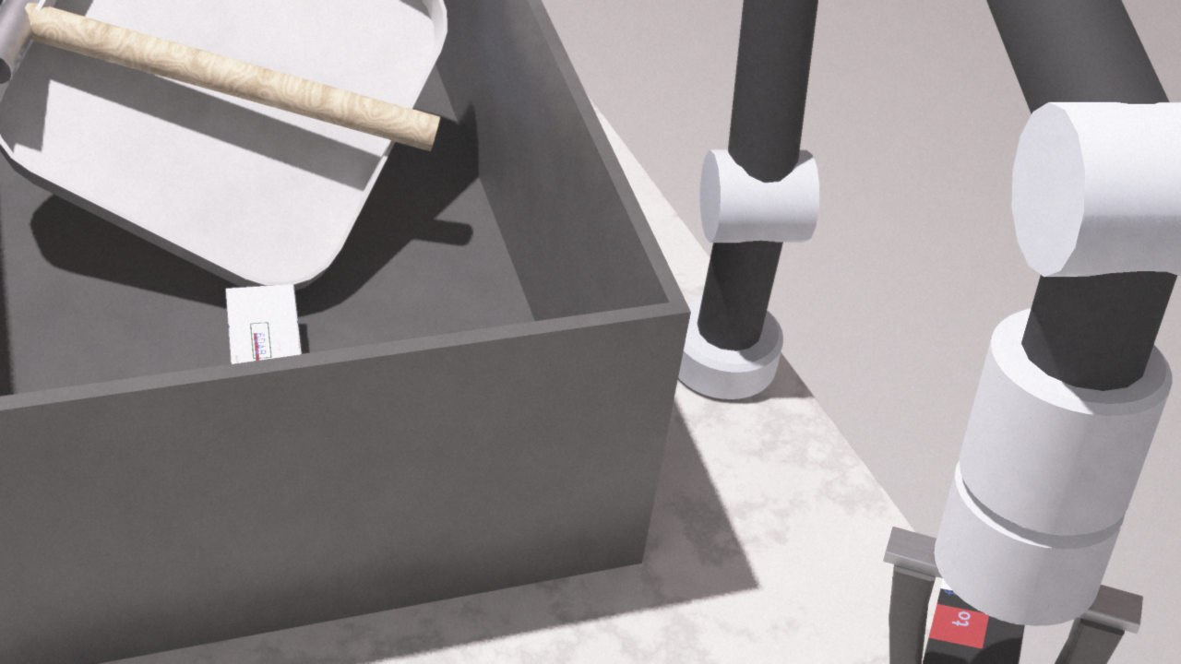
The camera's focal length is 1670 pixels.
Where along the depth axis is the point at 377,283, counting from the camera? 119.7 centimetres.
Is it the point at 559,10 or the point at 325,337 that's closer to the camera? The point at 325,337.
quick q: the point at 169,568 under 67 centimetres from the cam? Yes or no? No.
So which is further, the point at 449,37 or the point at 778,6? The point at 449,37.
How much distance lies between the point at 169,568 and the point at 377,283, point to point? 33.7 centimetres.
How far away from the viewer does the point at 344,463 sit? 89.5 centimetres.
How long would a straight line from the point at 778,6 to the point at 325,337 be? 39.1 centimetres.
